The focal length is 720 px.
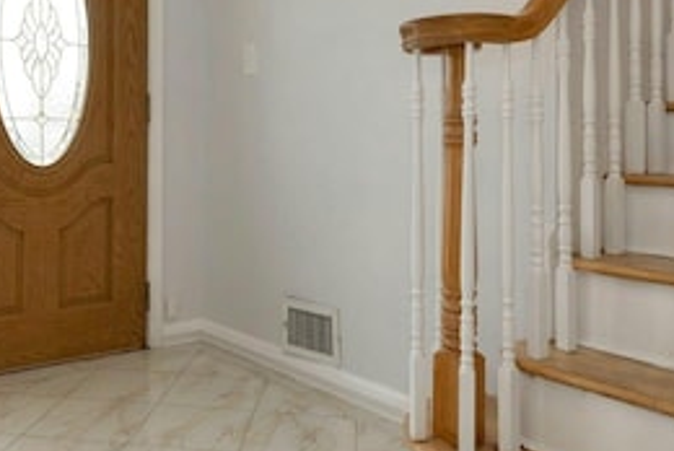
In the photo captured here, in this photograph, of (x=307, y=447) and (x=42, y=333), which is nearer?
(x=307, y=447)

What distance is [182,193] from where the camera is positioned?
3193mm

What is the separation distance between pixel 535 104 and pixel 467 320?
19.9 inches

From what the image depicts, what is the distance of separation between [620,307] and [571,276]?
0.40 feet

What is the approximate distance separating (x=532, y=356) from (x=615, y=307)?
0.23 meters

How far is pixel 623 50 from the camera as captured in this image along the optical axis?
7.40ft

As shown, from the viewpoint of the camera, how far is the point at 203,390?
2655 mm

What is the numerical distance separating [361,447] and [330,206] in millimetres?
855

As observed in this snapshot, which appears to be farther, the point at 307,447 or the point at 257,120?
the point at 257,120

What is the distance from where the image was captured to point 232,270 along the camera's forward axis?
313 centimetres

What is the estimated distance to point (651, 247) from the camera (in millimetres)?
1986

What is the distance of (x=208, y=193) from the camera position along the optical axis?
3253 millimetres

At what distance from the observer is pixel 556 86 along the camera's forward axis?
1.81m

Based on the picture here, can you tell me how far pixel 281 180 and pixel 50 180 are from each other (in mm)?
926

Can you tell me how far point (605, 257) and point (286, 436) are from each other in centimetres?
106

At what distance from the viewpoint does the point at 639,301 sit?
1.76 metres

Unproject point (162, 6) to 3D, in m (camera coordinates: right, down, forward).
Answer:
(-0.78, -0.97, 3.01)

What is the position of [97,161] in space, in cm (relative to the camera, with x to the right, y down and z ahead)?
(-102, -27, 289)

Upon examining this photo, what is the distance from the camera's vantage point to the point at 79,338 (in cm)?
290

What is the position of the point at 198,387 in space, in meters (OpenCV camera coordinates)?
(-0.53, 0.59, 2.68)
